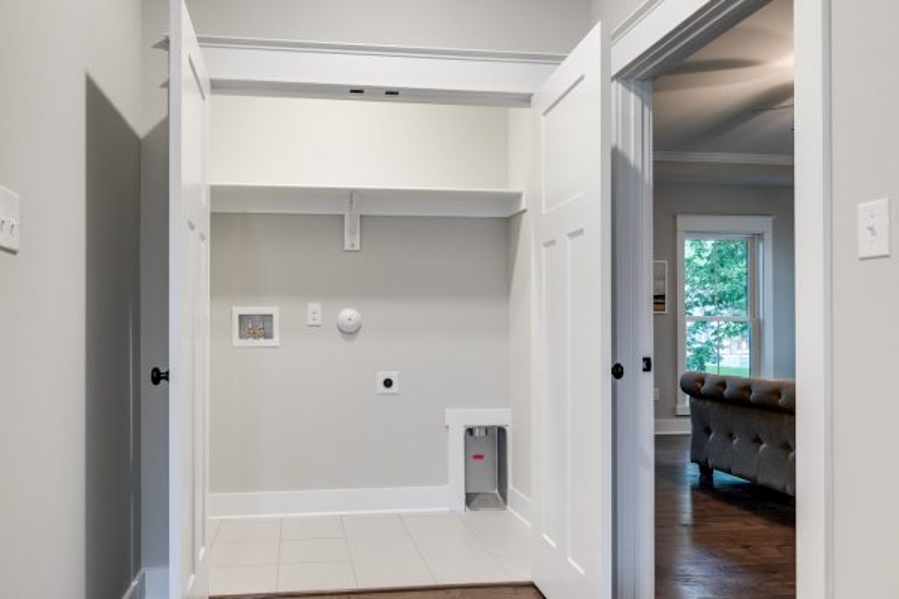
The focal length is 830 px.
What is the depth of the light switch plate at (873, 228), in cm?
156.3
